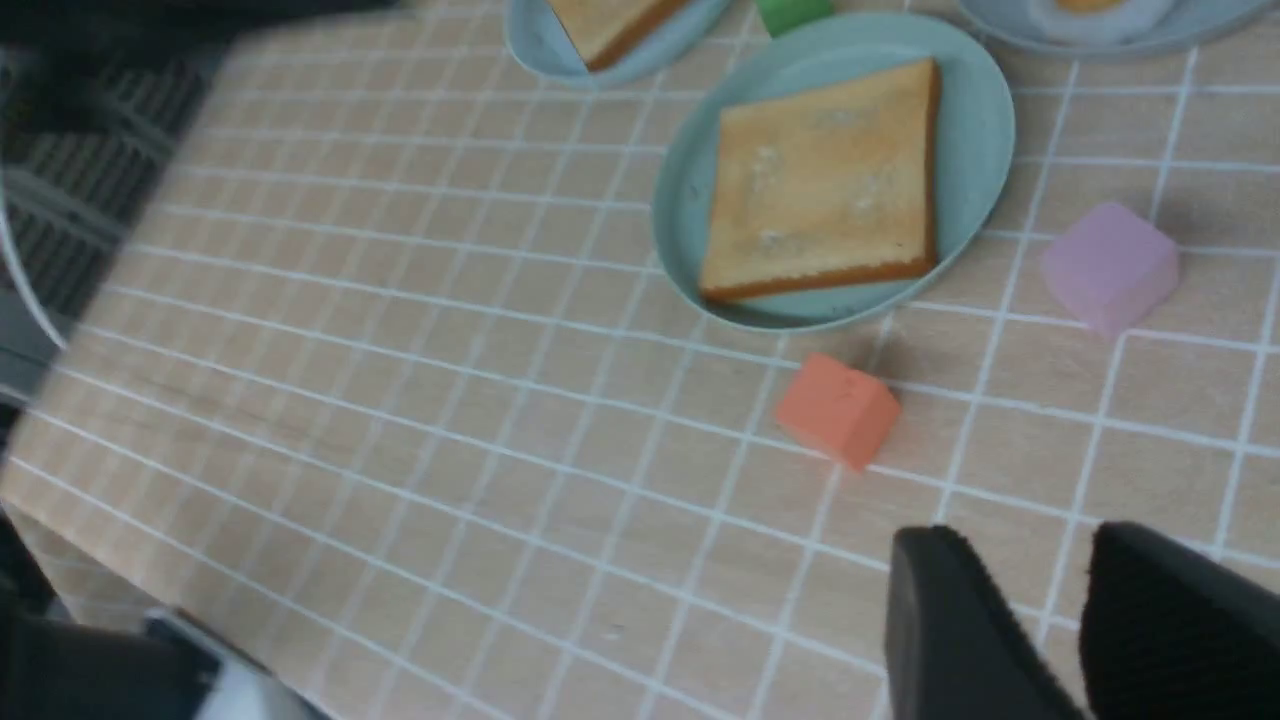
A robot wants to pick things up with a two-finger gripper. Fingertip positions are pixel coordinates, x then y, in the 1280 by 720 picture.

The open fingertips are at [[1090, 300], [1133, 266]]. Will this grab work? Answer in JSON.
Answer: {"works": false, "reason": "too_narrow"}

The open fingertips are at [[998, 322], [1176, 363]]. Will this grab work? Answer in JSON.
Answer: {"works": false, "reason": "slips"}

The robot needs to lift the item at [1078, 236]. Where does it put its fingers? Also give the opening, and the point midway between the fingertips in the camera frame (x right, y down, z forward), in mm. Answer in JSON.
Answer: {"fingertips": [[1012, 263], [1221, 307]], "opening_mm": 81, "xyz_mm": [185, -38, 374]}

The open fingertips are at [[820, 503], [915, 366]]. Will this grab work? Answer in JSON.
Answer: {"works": true}

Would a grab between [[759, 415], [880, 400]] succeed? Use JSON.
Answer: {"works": false, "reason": "finger_hits_object"}

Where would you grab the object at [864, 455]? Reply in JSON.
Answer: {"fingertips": [[835, 502], [850, 349]]}

